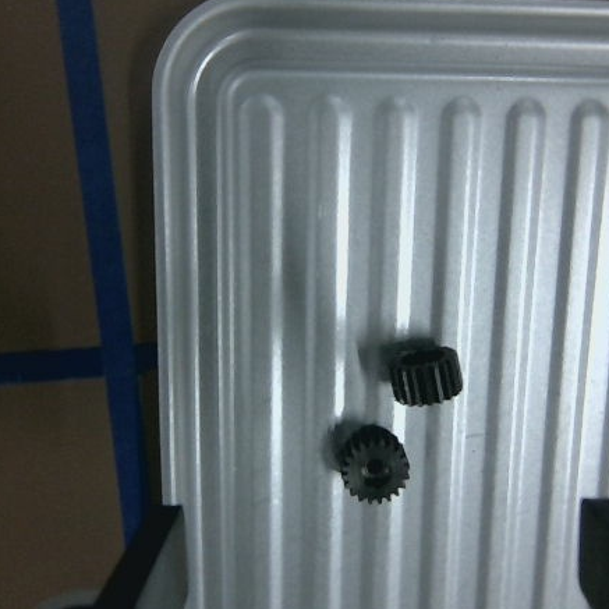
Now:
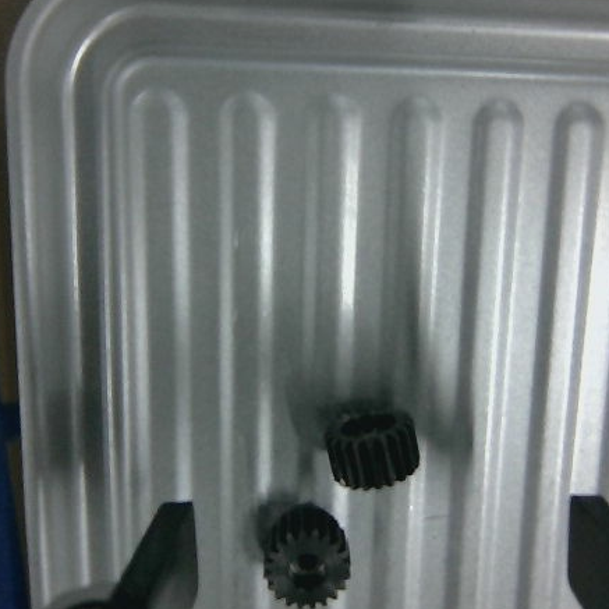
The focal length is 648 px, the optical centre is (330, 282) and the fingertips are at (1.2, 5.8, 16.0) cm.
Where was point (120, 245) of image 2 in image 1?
[229, 218]
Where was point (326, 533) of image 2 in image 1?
[390, 443]
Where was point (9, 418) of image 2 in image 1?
[140, 356]
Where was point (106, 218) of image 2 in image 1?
[219, 196]
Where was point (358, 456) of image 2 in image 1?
[415, 380]
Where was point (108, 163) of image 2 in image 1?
[221, 154]
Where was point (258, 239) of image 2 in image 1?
[336, 211]
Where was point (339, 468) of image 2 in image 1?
[399, 390]
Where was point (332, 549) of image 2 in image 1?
[395, 455]
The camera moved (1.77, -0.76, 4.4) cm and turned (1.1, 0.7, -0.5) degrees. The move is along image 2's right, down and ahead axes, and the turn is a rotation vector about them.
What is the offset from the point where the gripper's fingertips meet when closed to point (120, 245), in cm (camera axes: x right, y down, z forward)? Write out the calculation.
Match in image 1: (229, 218)
Lens distortion: small
Corrected for the turn = (229, 218) rotated by (-1.1, -0.7, 0.5) degrees = (222, 230)
Disparity in x = 222 - 120 = 102 px
Pixels from centre = 222 - 330 = -108 px
Depth = (focal length × move right - pixels from centre × move ahead) / disparity = (648 × 1.77 - (-108) × 4.4) / 102 = (1146.96 - (-475.2)) / 102 = 1622.16 / 102 = 15.9 cm
Right of the camera = (x - centre x) × depth / focal length = (120 - 330) × 15.9 / 648 = -5.2 cm
Down from the camera = (y - centre y) × depth / focal length = (245 - 282) × 15.9 / 648 = -0.9 cm
Offset = (right, down, depth) - fingertips = (-5.2, -0.9, 15.9) - (1.2, 5.8, 16.0) = (-6.4, -6.7, -0.1) cm
Between the fingers? no
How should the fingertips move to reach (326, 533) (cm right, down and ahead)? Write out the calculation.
Match in image 1: (390, 443)
Lens distortion: small
Corrected for the turn = (390, 443) rotated by (-1.1, -0.7, 0.5) degrees = (381, 457)
Disparity in y = 457 - 533 = -76 px
Pixels from centre = 457 - 282 = 175 px
Depth = (focal length × move down - pixels from centre × move ahead) / disparity = (648 × (-0.76) - 175 × 4.4) / (-76) = (-492.48 - 770) / (-76) = -1262.48 / (-76) = 16.6 cm
Right of the camera = (x - centre x) × depth / focal length = (326 - 330) × 16.6 / 648 = -0.1 cm
Down from the camera = (y - centre y) × depth / focal length = (533 - 282) × 16.6 / 648 = 6.4 cm
Offset = (right, down, depth) - fingertips = (-0.1, 6.4, 16.6) - (1.2, 5.8, 16.0) = (-1.3, 0.6, 0.6) cm
Between the fingers? maybe
